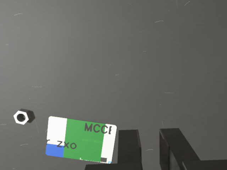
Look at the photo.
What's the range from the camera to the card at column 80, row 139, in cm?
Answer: The camera is separated from the card at column 80, row 139 by 31.4 centimeters.
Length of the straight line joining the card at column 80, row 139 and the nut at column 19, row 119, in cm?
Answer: The actual distance between the card at column 80, row 139 and the nut at column 19, row 119 is close to 7.9 centimeters.
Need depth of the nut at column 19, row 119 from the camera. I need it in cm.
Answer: The nut at column 19, row 119 lies at roughly 30.8 centimeters from the camera.
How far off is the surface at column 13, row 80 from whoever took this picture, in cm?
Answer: Looking through the camera, the surface at column 13, row 80 is about 30.2 centimeters away.
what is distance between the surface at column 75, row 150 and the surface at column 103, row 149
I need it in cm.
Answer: The distance separating the surface at column 75, row 150 and the surface at column 103, row 149 is roughly 3.6 centimeters.
